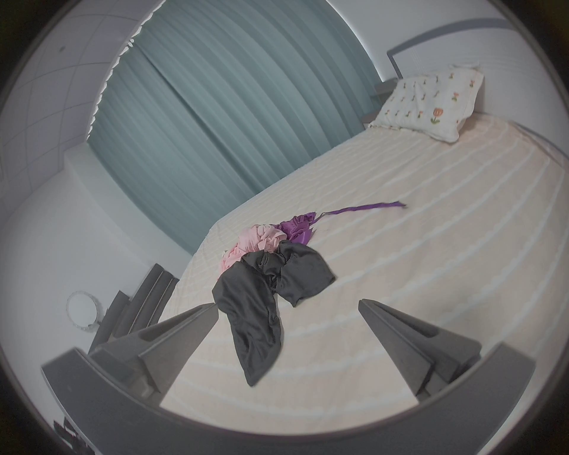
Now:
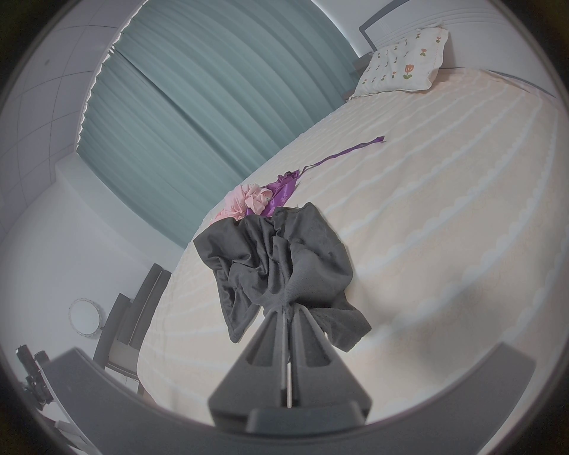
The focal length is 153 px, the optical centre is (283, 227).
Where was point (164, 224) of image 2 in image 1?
[170, 226]
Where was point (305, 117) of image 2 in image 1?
[321, 137]
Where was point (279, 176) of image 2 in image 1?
[295, 217]
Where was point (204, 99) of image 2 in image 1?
[221, 109]
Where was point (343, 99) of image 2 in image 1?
[361, 122]
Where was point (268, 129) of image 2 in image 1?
[283, 146]
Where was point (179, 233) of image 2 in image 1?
[185, 237]
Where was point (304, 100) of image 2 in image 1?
[322, 120]
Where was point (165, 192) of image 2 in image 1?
[173, 196]
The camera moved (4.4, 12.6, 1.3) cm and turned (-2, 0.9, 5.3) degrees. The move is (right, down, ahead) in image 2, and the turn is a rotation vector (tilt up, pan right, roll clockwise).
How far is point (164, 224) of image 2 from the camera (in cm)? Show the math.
In image 1: (170, 226)
Lens distortion: too large to triangulate
Depth ≈ 194.6 cm
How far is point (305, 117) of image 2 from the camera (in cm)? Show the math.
In image 1: (321, 137)
Lens distortion: too large to triangulate
Depth ≈ 121.7 cm
